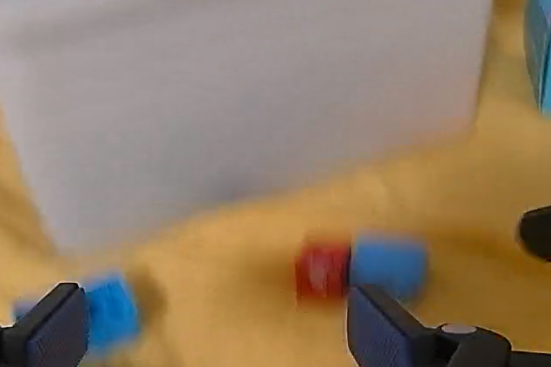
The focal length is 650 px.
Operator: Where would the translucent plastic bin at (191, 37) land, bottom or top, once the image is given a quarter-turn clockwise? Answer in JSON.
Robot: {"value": "top"}
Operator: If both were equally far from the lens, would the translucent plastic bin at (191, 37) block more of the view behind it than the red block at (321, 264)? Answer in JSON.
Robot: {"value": "yes"}
